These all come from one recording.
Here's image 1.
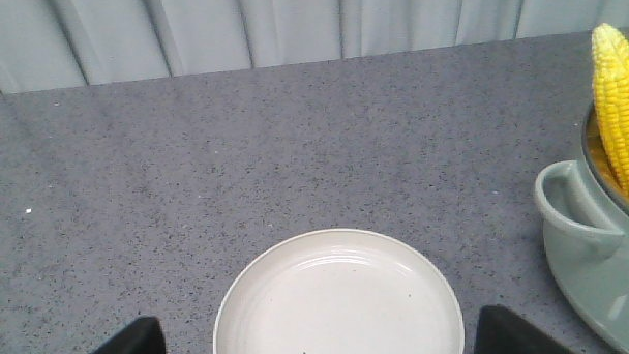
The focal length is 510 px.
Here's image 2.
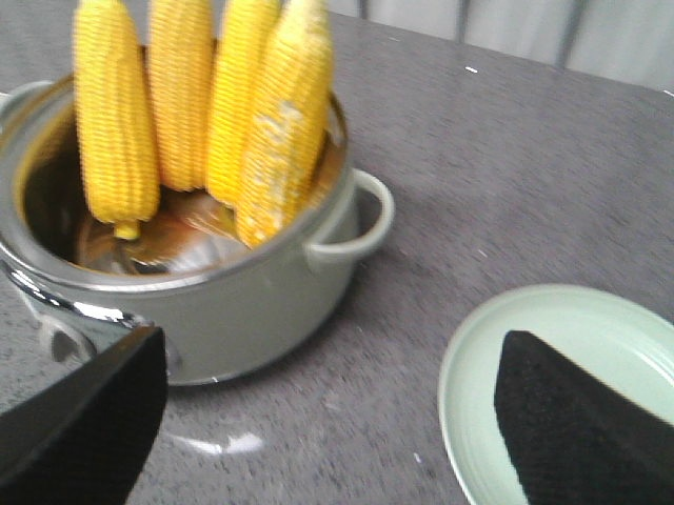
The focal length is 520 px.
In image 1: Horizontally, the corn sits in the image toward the right.
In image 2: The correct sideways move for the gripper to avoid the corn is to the right.
